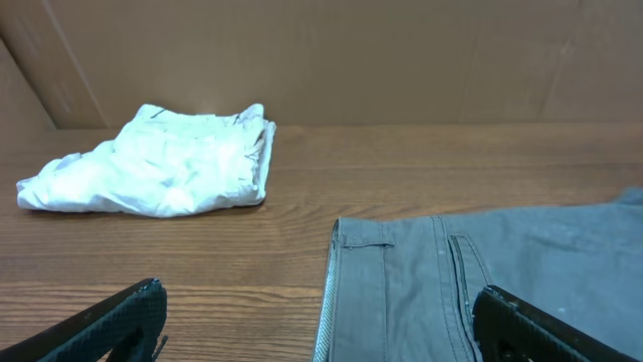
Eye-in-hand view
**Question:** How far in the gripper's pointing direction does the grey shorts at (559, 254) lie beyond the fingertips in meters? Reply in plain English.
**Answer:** The gripper's remaining advance to be level with the grey shorts is 0.182 meters.

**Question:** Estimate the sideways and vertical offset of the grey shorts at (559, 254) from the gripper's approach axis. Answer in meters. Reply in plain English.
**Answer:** In the gripper's own frame, pointing the fingers straight at the grey shorts at (559, 254) calls for a shift of 0.232 meters right and 0.131 meters down.

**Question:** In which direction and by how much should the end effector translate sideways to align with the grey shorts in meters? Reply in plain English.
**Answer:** In the left-right direction, the grey shorts are displaced from the claw by 0.232 meters right.

